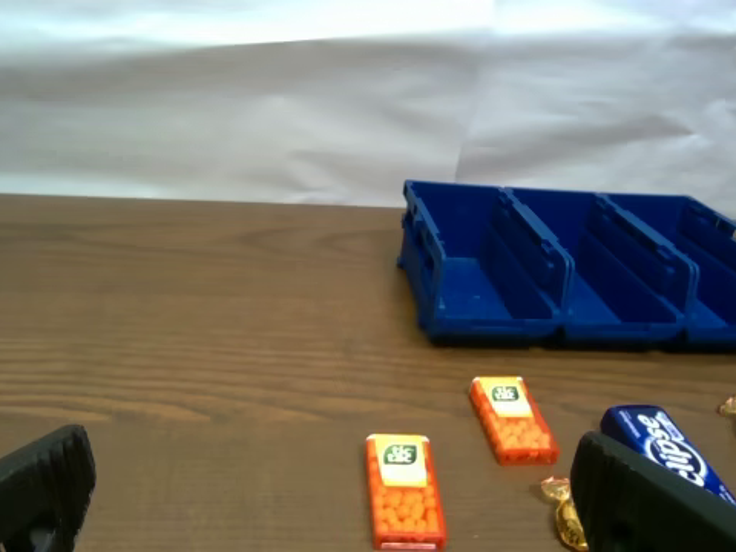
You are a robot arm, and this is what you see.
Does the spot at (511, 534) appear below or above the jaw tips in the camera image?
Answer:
The spot at (511, 534) appears below the jaw tips in the camera image.
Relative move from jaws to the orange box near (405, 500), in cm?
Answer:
3.7 cm to the right, 15.0 cm down and 11.5 cm forward in the hand's frame.
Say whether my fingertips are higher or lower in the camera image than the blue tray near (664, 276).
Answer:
The fingertips are lower in the camera image.
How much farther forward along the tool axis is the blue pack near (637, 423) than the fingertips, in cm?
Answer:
17.6 cm forward.
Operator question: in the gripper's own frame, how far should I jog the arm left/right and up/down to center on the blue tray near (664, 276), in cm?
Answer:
The alignment correction needed for the blue tray near (664, 276) in the gripper frame is 25.5 cm to the right and 10.2 cm down.
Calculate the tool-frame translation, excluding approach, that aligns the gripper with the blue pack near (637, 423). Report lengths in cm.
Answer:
Aligning the claw with the blue pack near (637, 423) in the gripper's own frame takes 18.5 cm to the right and 14.5 cm down.
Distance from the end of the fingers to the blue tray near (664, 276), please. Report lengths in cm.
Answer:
About 40.6 cm straight-line.
